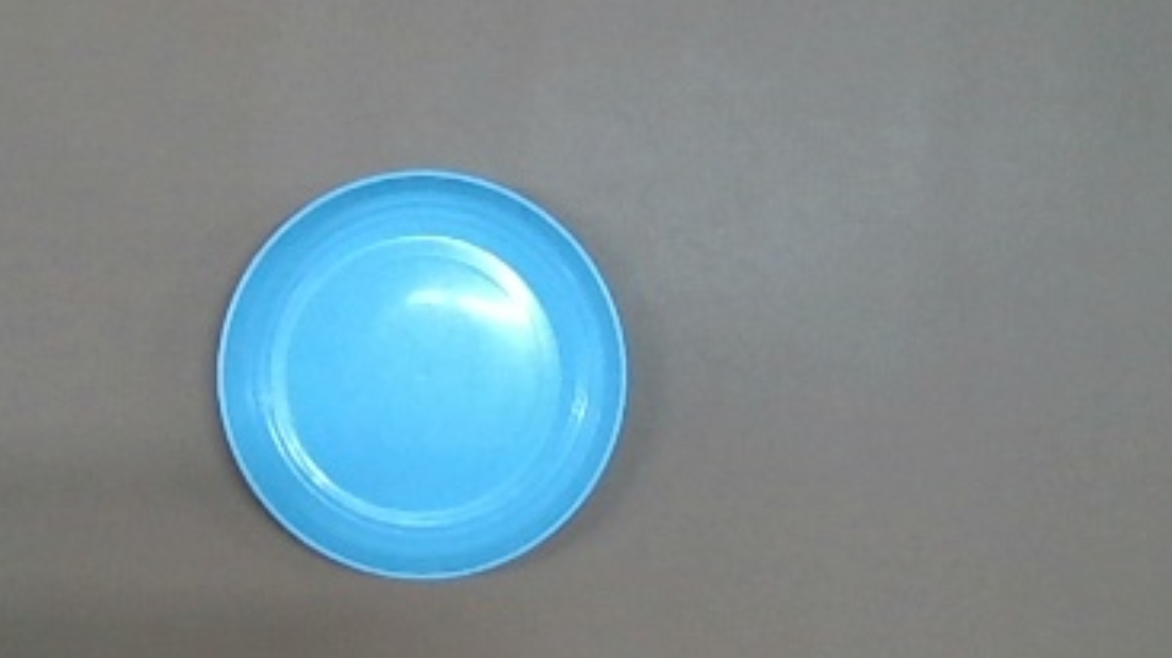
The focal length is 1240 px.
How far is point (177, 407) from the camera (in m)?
0.62
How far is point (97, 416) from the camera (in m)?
0.62
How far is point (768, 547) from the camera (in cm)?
62.7
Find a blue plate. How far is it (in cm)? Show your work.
Pixel: (426, 349)
Opposite edges: (218, 375), (627, 375)
Size in pixels = 627 - 218 = 409 px
Real size: about 19.8 cm
Depth = focal length * real size / size in pixels = 1240 * 19.8 / 409 = 60.0 cm
